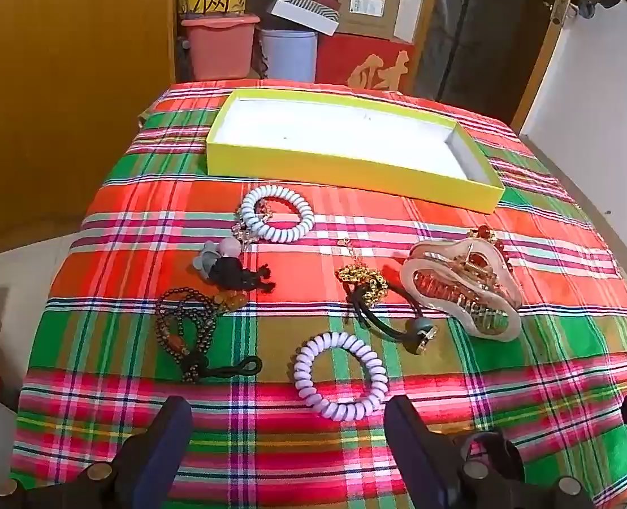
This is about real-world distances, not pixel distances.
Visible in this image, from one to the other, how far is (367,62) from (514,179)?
99.0 centimetres

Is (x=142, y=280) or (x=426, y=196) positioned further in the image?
(x=426, y=196)

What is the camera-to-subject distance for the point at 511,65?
5.384 ft

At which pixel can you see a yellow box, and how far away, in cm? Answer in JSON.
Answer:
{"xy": [351, 177], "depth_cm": 29.7}

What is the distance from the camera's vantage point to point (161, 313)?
19.4 cm

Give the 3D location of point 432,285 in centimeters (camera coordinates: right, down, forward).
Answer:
(7.8, 1.9, 21.7)

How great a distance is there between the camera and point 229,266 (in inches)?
8.25

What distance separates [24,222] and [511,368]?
45.43 inches

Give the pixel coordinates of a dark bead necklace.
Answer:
(187, 332)

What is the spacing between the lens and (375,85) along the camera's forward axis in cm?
124.7

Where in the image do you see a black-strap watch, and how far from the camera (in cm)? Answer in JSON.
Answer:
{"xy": [422, 335], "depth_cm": 20.2}

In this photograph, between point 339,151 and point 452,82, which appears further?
point 452,82

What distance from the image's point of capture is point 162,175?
28.9 centimetres

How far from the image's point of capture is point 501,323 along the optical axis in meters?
0.20

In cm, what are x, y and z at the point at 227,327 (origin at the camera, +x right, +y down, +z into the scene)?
(-5.0, 4.2, 19.6)

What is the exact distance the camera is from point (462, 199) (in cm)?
31.0

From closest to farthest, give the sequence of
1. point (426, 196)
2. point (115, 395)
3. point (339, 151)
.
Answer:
point (115, 395), point (426, 196), point (339, 151)

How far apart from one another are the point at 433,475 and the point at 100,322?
0.20 m

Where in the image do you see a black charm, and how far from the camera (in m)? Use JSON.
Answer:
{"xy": [238, 273], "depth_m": 0.210}

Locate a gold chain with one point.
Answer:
(367, 277)

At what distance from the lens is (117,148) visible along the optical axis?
2.488 feet

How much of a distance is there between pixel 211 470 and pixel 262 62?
3.799 ft
